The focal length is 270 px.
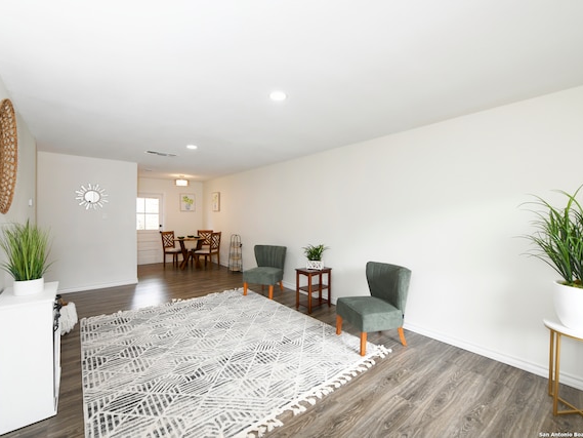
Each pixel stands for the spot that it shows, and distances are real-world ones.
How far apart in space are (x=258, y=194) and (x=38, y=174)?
12.5ft

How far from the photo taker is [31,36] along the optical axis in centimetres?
164

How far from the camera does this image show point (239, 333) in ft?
10.4

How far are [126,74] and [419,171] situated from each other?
9.99ft

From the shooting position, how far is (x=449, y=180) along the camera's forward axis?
9.45 feet

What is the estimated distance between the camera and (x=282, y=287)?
199 inches

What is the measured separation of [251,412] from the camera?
6.24 feet

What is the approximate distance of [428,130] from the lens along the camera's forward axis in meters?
3.05

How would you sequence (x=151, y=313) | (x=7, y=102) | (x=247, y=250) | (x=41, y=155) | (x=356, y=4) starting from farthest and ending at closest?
(x=247, y=250) > (x=41, y=155) > (x=151, y=313) > (x=7, y=102) > (x=356, y=4)

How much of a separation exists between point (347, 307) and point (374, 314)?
318 mm

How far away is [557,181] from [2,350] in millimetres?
4328

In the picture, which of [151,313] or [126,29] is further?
[151,313]

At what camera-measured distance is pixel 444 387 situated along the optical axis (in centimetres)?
217

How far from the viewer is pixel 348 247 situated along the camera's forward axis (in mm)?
3998

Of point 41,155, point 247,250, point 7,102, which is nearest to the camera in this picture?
point 7,102

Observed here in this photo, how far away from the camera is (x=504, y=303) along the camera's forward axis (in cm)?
249

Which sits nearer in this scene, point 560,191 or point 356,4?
point 356,4

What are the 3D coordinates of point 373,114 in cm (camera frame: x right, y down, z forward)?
(87, -110, 275)

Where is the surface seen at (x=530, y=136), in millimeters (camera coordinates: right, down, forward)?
(2183, -748, 2352)

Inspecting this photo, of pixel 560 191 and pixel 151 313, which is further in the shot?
pixel 151 313

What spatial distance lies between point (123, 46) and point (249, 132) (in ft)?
5.88

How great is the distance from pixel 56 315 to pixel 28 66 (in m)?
1.83

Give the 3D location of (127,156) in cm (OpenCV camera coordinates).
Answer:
(-295, -113, 489)
